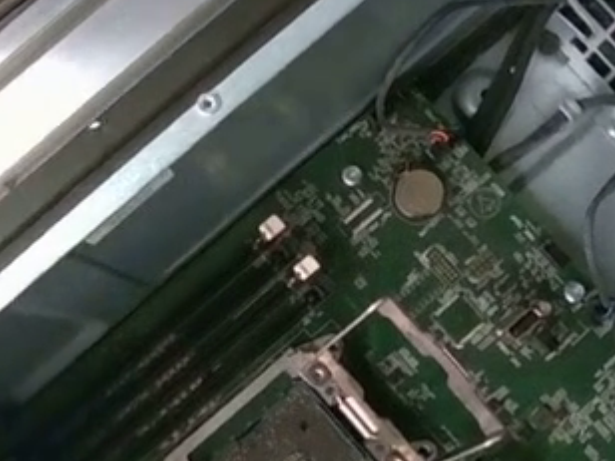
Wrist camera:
So which is further, the spot at (x=294, y=52) or the cpu cover at (x=444, y=366)? Reply in plain English. the cpu cover at (x=444, y=366)
Where along the depth axis is the spot at (x=566, y=324), counting from the camera? Reply in plain English. It's roughly 31.7 cm from the lens.
From where the camera stands, is the spot at (x=426, y=38) or the spot at (x=146, y=78) closer? Reply in plain English. That would be the spot at (x=146, y=78).
Depth reading at the spot at (x=586, y=278)? Reply in plain English. Maybe 32.0 cm.
Compute the depth of the spot at (x=248, y=232) in camera coordinates. Reply in plain English. I'd estimate 32.1 cm.
Kindly provide the distance between the cpu cover at (x=444, y=366) and the spot at (x=248, y=232). Reply in plain English. Best guess: 9.5 cm.
